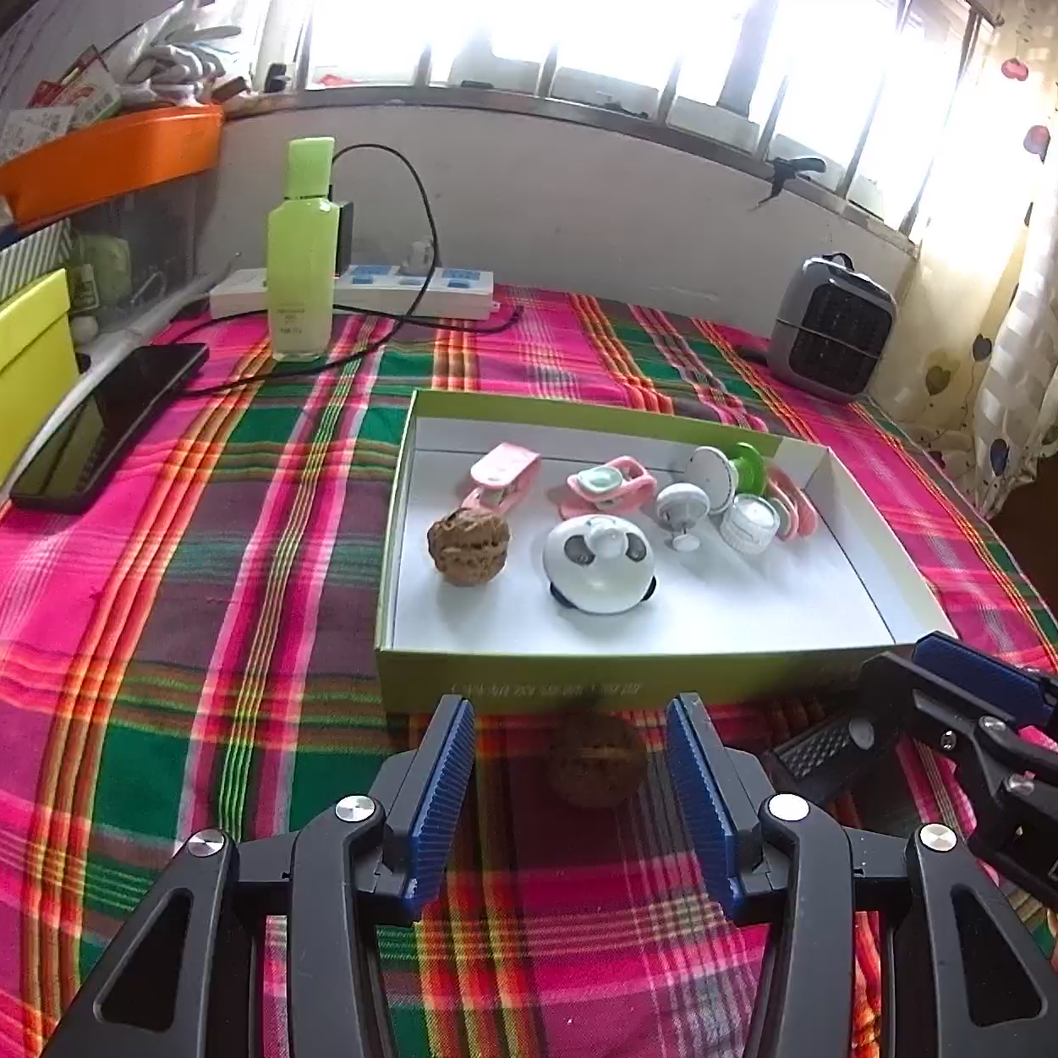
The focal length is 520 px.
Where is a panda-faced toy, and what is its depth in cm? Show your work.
Location: (600, 565)
Opposite edges: (544, 573), (653, 557)
Size in the image = √((653 - 544)² + (573 - 557)²) = 110 px
Physical size ≈ 4.4 cm
Depth = focal length · physical size / size in the image = 520 · 4.4 / 110 = 20.8 cm
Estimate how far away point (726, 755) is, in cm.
9.3
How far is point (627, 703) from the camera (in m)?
0.170
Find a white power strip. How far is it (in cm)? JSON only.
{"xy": [392, 288], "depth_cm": 35.8}
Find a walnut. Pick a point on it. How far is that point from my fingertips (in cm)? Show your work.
Where the fingertips would meet: pixel (568, 710), depth ≈ 13.1 cm
Walnut: pixel (468, 548), depth ≈ 18.1 cm
Ahead = object depth - fingertip depth = 18.1 - 13.1 = 5.0 cm
Right of the fingertips ≈ -3.5 cm
Down from the fingertips ≈ -4.4 cm
Total distance = √(ahead² + right² + down²) = √(5.0² + (-3.5)² + (-4.4)²) = 7.5 cm
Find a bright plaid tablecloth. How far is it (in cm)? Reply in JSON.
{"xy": [172, 644], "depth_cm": 15.1}
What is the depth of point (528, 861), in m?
0.136
